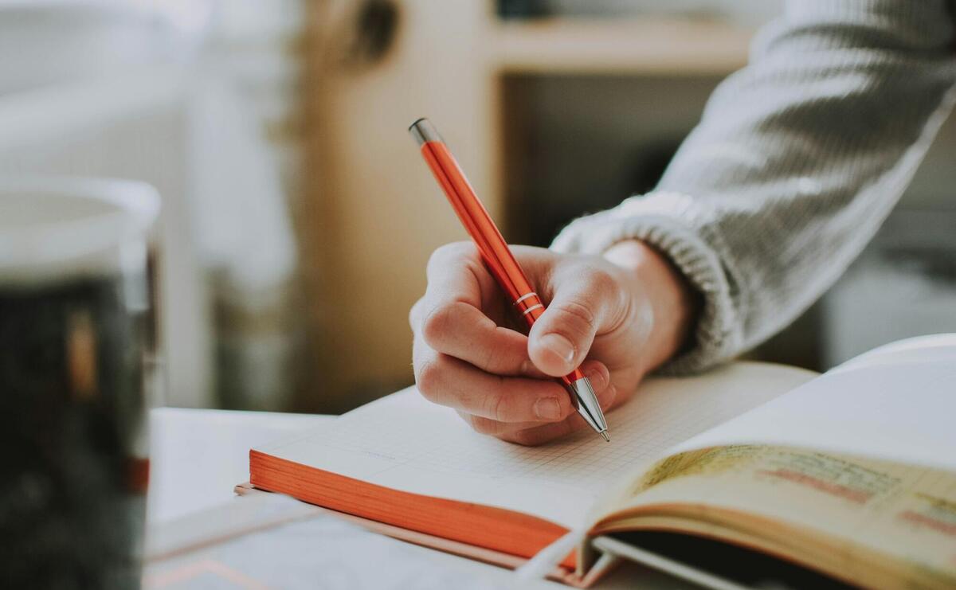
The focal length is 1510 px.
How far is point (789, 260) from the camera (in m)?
0.651
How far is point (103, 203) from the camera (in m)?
0.348
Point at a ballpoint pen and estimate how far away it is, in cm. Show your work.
Pixel: (497, 255)
Edges: (417, 121), (609, 439)
Size in the image = sqrt((609 - 417)**2 + (439 - 121)**2) = 371 px
Real size ~ 13.1 cm
Depth = focal length * real size / size in the image = 1510 * 13.1 / 371 = 53.3 cm
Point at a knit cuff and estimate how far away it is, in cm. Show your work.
Pixel: (683, 252)
Edges: (620, 206), (740, 345)
Size in the image = sqrt((740 - 620)**2 + (345 - 206)**2) = 184 px
Real size ~ 7.4 cm
Depth = focal length * real size / size in the image = 1510 * 7.4 / 184 = 60.7 cm
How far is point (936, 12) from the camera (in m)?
0.697
